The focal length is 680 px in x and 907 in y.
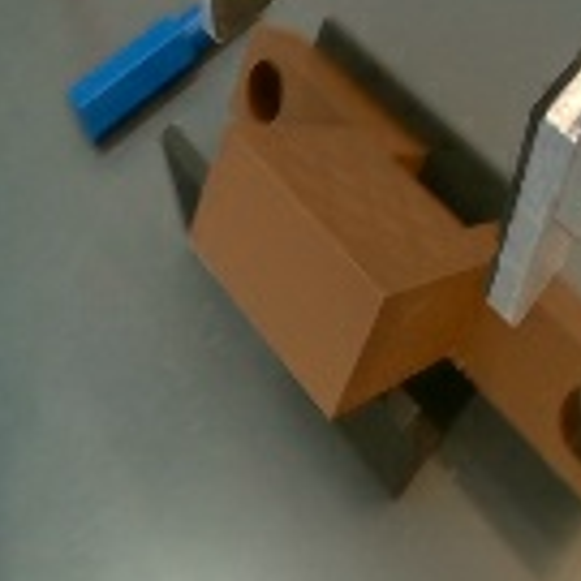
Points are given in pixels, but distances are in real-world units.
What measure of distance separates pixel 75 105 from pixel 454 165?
16.4 centimetres

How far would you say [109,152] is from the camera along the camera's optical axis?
0.309 metres

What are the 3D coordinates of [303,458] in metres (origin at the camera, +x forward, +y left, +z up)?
(0.244, -0.005, -0.045)

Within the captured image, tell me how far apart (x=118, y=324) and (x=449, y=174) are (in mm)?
137

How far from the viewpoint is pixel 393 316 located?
16.8 cm

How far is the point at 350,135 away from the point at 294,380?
0.243 feet

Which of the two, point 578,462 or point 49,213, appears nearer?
point 578,462

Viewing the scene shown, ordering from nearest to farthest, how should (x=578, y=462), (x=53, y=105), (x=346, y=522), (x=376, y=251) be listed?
(x=376, y=251) → (x=578, y=462) → (x=346, y=522) → (x=53, y=105)

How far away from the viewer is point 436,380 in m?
0.244

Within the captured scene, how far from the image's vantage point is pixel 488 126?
299 mm

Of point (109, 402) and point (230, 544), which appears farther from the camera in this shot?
point (109, 402)

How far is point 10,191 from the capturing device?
30.5 centimetres

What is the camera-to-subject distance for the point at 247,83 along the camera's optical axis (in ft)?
0.887

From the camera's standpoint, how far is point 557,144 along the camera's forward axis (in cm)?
10.7

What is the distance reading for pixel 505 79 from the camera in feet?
1.015

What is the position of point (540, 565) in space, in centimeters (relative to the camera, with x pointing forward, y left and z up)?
(22.2, -8.3, -6.9)

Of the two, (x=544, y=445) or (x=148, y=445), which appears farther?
(x=148, y=445)

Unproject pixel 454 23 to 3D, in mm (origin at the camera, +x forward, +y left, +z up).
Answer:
(327, -81, 99)

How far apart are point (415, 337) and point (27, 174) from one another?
0.200 meters

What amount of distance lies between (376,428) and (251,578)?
0.193 feet

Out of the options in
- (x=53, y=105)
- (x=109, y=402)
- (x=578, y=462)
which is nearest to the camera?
(x=578, y=462)

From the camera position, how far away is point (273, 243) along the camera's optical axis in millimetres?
178

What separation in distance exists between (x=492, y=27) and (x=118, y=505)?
23.6 centimetres
